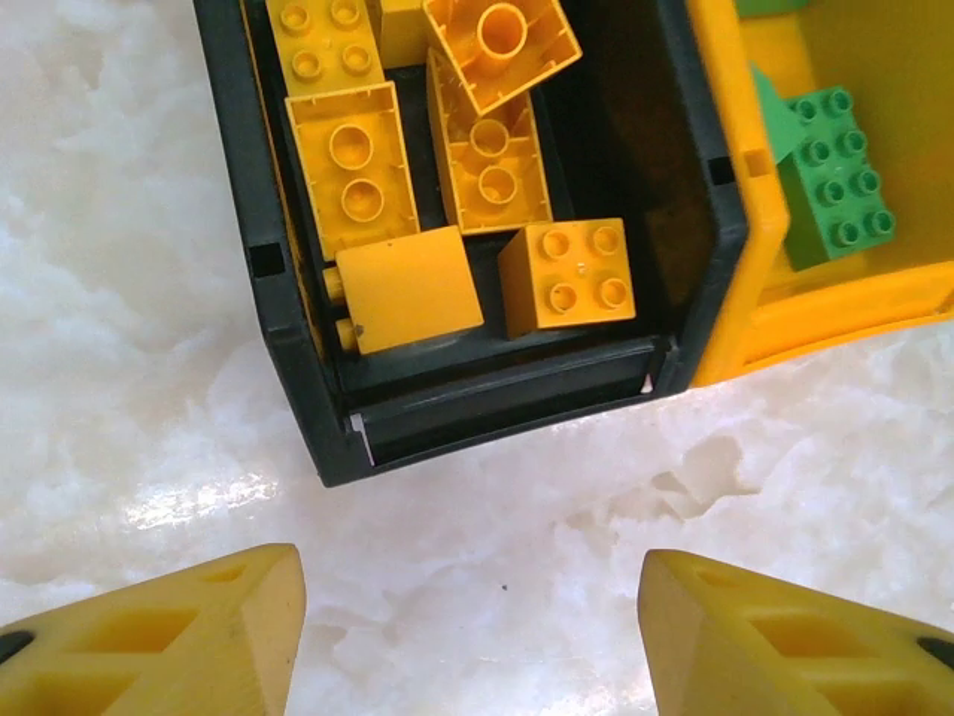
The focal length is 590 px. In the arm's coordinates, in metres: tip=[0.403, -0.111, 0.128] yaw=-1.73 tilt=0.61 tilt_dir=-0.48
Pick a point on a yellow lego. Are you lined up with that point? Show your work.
Yellow lego: pixel (349, 137)
Where the gripper would land if lowered straight down: (400, 500)
Gap right in the picture ≈ -0.021 m
Gap up in the picture ≈ 0.113 m
Picture right, in the arm's axes = (cos(yaw), sin(yaw)) = (cos(-1.73), sin(-1.73)) = (-0.159, -0.987)
Picture up, in the arm's axes = (-sin(yaw), cos(yaw)) = (0.987, -0.159)
Move = gap right * picture right + gap up * picture up = -0.021 * (-0.159, -0.987) + 0.113 * (0.987, -0.159) = (0.115, 0.003) m
Goal = tip + move = (0.403, -0.111) + (0.115, 0.003) = (0.518, -0.108) m
Distance to move = sqrt(0.115^2 + 0.003^2) = 0.115 m
Lined up (within 0.02 m)? 0.115 >= 0.02, so no
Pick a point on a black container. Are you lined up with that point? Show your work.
Black container: pixel (631, 130)
Where the gripper would land if lowered straight down: (400, 500)
Gap right in the picture ≈ 0.059 m
Gap up in the picture ≈ 0.112 m
Picture right, in the arm's axes = (cos(yaw), sin(yaw)) = (cos(-1.73), sin(-1.73)) = (-0.159, -0.987)
Picture up, in the arm's axes = (-sin(yaw), cos(yaw)) = (0.987, -0.159)
Move = gap right * picture right + gap up * picture up = 0.059 * (-0.159, -0.987) + 0.112 * (0.987, -0.159) = (0.101, -0.076) m
Goal = tip + move = (0.403, -0.111) + (0.101, -0.076) = (0.504, -0.187) m
Distance to move = sqrt(0.101^2 + (-0.076)^2) = 0.126 m
Lined up (within 0.02 m)? 0.126 >= 0.02, so no
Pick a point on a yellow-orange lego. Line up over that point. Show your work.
Yellow-orange lego: pixel (564, 272)
Where the gripper would land if lowered straight down: (400, 500)
Gap right in the picture ≈ 0.043 m
Gap up in the picture ≈ 0.072 m
Picture right, in the arm's axes = (cos(yaw), sin(yaw)) = (cos(-1.73), sin(-1.73)) = (-0.159, -0.987)
Picture up, in the arm's axes = (-sin(yaw), cos(yaw)) = (0.987, -0.159)
Move = gap right * picture right + gap up * picture up = 0.043 * (-0.159, -0.987) + 0.072 * (0.987, -0.159) = (0.064, -0.054) m
Goal = tip + move = (0.403, -0.111) + (0.064, -0.054) = (0.467, -0.165) m
Distance to move = sqrt(0.064^2 + (-0.054)^2) = 0.084 m
Lined up before the move (within 0.02 m)? 0.084 >= 0.02, so no
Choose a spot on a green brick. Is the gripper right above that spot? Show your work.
Green brick: pixel (842, 217)
Where the gripper would land if lowered straight down: (400, 500)
Gap right in the picture ≈ 0.161 m
Gap up in the picture ≈ 0.105 m
Picture right, in the arm's axes = (cos(yaw), sin(yaw)) = (cos(-1.73), sin(-1.73)) = (-0.159, -0.987)
Picture up, in the arm's axes = (-sin(yaw), cos(yaw)) = (0.987, -0.159)
Move = gap right * picture right + gap up * picture up = 0.161 * (-0.159, -0.987) + 0.105 * (0.987, -0.159) = (0.078, -0.176) m
Goal = tip + move = (0.403, -0.111) + (0.078, -0.176) = (0.481, -0.287) m
Distance to move = sqrt(0.078^2 + (-0.176)^2) = 0.193 m
Lined up (within 0.02 m)? 0.193 >= 0.02, so no
